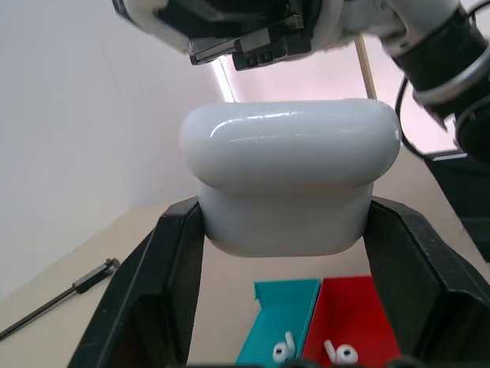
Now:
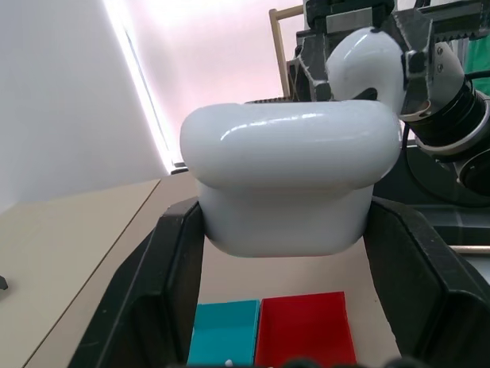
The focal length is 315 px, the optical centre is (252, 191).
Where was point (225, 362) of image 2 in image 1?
[285, 335]
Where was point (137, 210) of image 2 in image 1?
hidden
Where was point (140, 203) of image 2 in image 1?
hidden
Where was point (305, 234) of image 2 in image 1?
moved
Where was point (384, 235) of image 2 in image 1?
on the gripper
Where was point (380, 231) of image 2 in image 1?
on the gripper
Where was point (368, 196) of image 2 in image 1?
on the gripper
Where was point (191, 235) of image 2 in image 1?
on the gripper
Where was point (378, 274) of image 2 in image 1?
on the gripper
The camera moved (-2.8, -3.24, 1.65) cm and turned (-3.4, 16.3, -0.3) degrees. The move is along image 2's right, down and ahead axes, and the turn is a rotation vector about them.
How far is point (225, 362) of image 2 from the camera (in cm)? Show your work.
Same point in image 1: (285, 335)
Lens distortion: small
With the camera's turn undone = (285, 335) rotated by (3.4, -16.3, 0.3) degrees = (194, 314)
Shift in y = 314 - 362 = -48 px
Pixels from centre = 314 - 191 = 123 px
Depth = (focal length × move down - pixels from centre × move ahead) / shift = (315 × (-3.24) - 123 × 1.65) / (-48) = (-1020.6 - 202.95) / (-48) = -1223.55 / (-48) = 25.5 cm
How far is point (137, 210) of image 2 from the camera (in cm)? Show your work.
Same point in image 1: hidden, so can't triangulate
Estimated depth ≈ 59.1 cm
